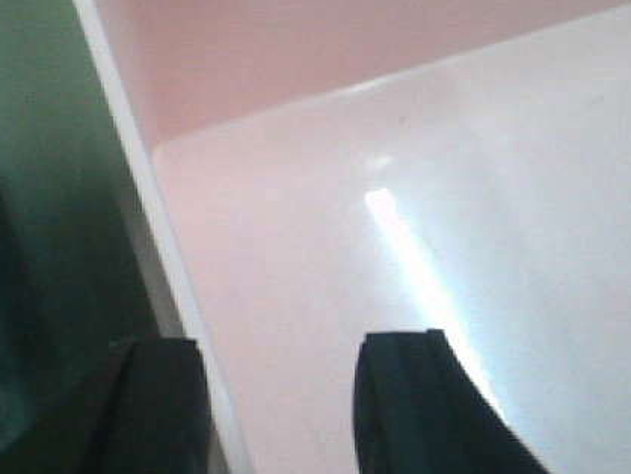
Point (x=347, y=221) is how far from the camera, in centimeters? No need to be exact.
27 centimeters
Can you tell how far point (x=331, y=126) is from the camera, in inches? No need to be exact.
11 inches
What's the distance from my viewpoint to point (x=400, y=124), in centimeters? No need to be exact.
28 centimeters
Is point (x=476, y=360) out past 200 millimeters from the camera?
yes
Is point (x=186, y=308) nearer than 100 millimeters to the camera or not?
no
